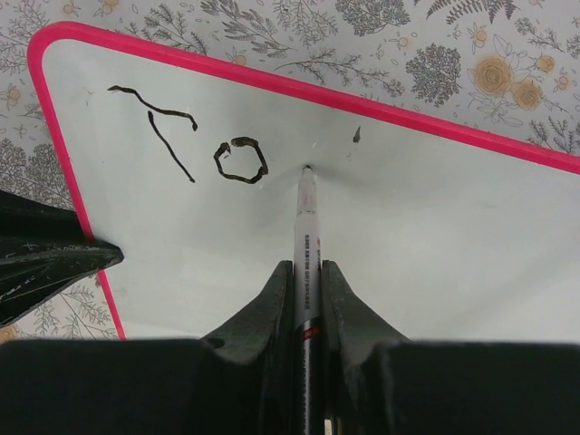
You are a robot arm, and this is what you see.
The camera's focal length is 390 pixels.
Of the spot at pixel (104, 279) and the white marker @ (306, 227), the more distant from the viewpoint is the spot at pixel (104, 279).
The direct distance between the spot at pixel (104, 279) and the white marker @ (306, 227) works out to 207 mm.
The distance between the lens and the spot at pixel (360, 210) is 193 mm.
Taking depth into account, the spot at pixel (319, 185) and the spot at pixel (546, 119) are 330 mm apart.
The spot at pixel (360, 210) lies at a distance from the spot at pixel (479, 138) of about 64 mm.
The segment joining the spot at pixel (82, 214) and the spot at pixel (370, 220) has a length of 168 mm.
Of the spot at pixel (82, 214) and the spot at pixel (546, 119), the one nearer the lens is the spot at pixel (82, 214).
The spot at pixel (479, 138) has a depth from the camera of 154 mm.
